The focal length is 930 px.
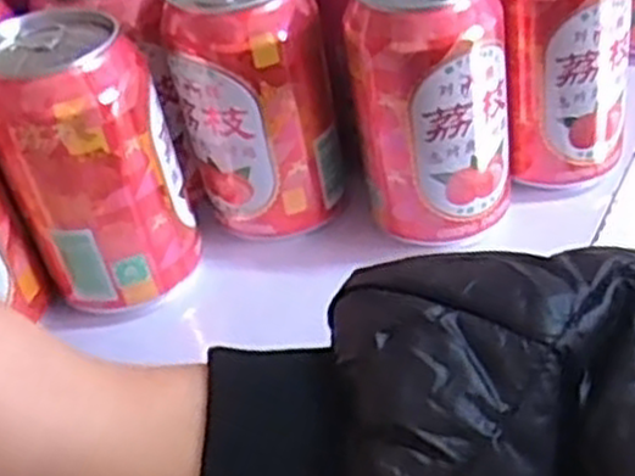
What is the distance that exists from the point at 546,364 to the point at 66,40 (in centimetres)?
23.3

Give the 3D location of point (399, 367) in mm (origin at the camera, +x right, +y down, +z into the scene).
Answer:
(21, 33, 234)

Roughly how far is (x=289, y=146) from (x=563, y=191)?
0.431ft

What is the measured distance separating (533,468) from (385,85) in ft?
0.62

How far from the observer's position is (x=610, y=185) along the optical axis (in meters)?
0.44

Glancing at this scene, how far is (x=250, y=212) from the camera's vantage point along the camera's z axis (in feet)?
1.39

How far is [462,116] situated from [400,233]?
0.07m

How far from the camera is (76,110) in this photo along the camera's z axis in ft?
1.17

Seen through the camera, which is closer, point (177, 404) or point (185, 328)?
point (177, 404)

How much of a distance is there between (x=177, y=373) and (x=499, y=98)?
19.0 cm

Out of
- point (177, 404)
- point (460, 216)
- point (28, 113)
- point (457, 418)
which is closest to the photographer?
point (457, 418)

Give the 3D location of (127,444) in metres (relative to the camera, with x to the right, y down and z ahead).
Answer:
(-0.048, 0.053, 0.244)

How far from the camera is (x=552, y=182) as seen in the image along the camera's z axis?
432 millimetres

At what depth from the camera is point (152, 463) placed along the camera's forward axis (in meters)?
0.24

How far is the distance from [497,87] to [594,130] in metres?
0.06

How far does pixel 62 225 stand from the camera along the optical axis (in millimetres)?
385

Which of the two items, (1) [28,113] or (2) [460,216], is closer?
(1) [28,113]

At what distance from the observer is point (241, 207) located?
1.395 feet

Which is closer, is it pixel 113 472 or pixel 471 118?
pixel 113 472

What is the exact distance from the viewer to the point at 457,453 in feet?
0.73

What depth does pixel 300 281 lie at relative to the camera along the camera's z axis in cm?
43.0

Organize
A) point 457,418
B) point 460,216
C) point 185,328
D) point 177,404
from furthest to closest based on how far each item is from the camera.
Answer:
point 185,328, point 460,216, point 177,404, point 457,418

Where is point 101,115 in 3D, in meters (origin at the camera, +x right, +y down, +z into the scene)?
(-0.078, -0.045, 0.363)
